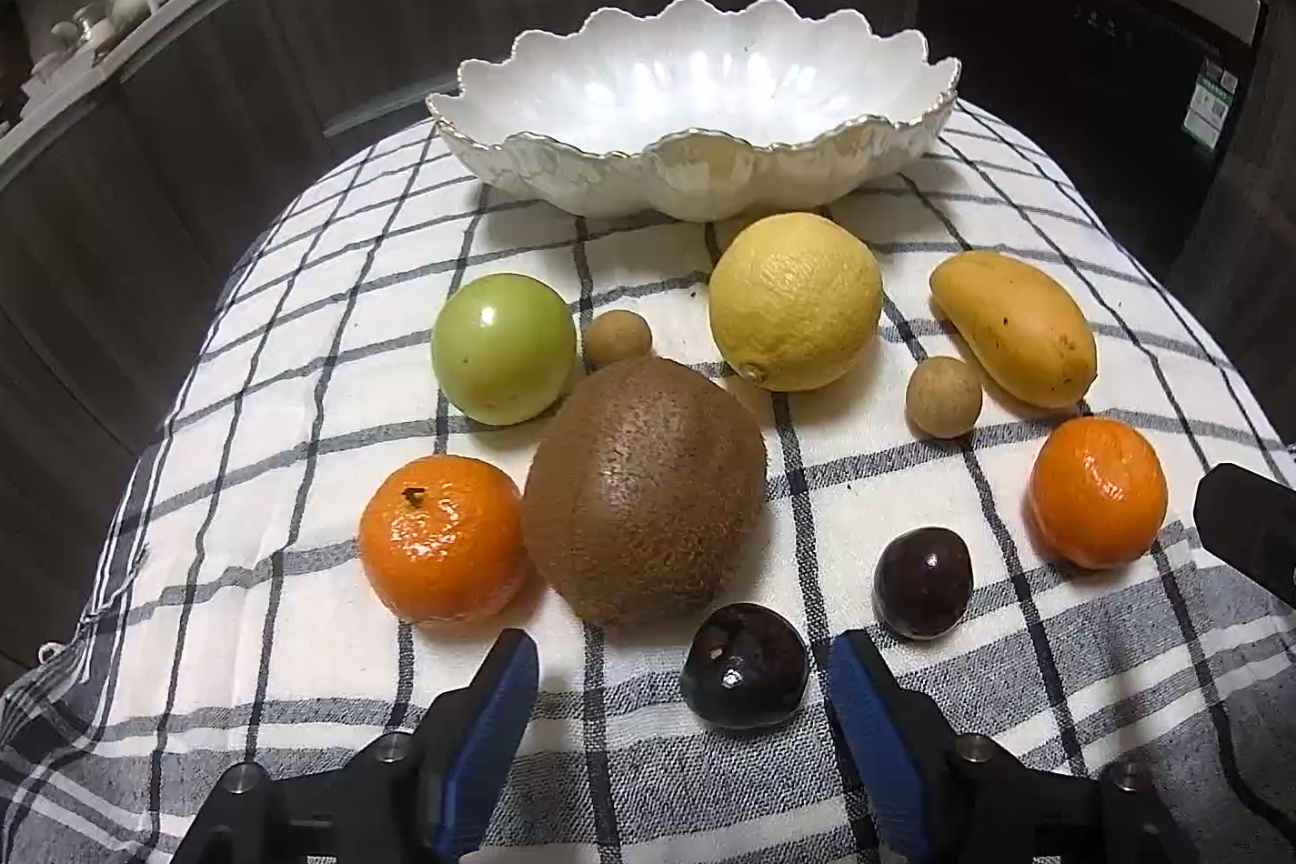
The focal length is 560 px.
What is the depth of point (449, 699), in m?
0.088
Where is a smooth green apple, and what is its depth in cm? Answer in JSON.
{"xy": [504, 348], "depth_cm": 15.4}
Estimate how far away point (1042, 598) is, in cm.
13.9
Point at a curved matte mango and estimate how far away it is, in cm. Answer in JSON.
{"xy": [1018, 330], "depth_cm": 15.6}
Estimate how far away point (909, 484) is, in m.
0.162
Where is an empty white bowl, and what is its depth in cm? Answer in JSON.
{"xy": [545, 151], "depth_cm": 17.3}
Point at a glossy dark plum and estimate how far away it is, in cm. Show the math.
Position in the image: (745, 667)
Endpoints: (688, 652), (805, 691)
Apparent span = sqrt((805 - 688)**2 + (691 - 652)**2) = 123 px
Real span ~ 2.8 cm
Depth = focal length * real span / apparent span = 560 * 2.8 / 123 = 12.7 cm
